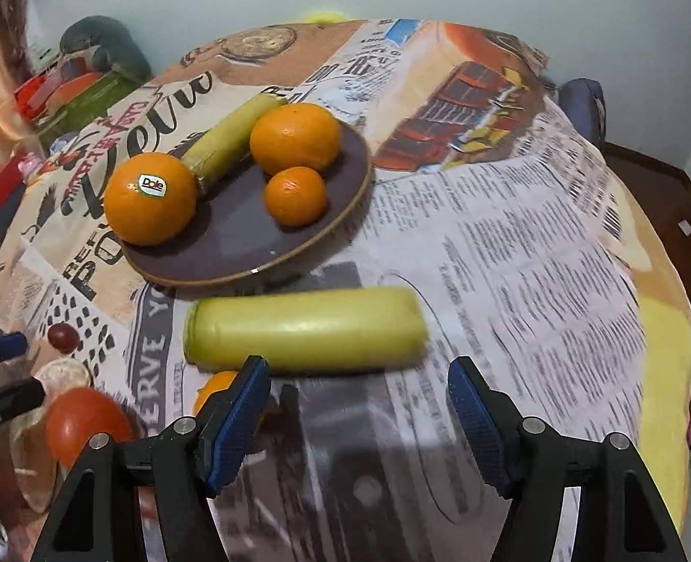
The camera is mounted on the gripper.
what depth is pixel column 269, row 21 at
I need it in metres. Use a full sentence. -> Relative to the camera, pixel column 269, row 21 sits at a depth of 0.948 m.
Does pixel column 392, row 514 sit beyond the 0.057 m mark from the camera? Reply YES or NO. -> YES
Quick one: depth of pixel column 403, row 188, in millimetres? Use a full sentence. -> Looking through the camera, pixel column 403, row 188 is about 207 mm away.
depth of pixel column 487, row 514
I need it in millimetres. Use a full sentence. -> The estimated depth of pixel column 487, row 514 from the camera is 97 mm.
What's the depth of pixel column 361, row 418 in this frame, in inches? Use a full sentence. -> The depth of pixel column 361, row 418 is 5.2 in.
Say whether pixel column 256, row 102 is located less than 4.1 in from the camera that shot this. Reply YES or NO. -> NO
